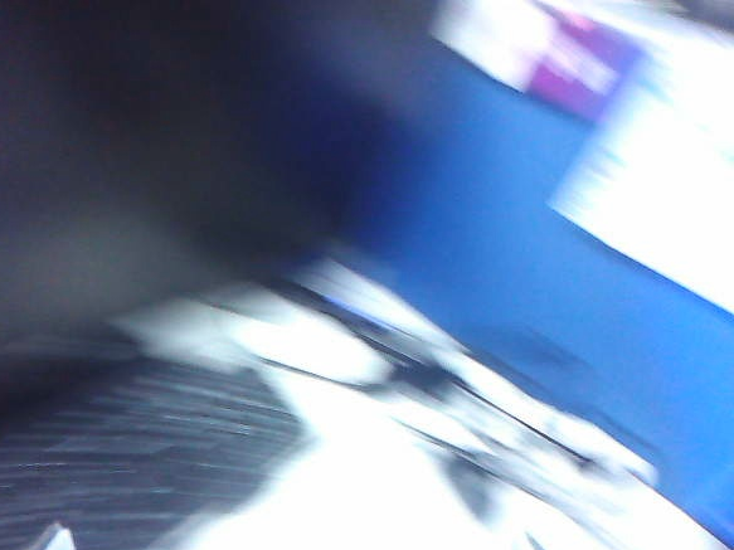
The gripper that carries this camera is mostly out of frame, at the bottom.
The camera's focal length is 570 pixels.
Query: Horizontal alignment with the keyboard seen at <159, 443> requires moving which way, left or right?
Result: left
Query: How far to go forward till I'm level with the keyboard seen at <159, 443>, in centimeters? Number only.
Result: 30.1
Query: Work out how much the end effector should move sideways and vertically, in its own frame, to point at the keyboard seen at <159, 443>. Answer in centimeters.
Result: left by 14.8 and down by 26.0
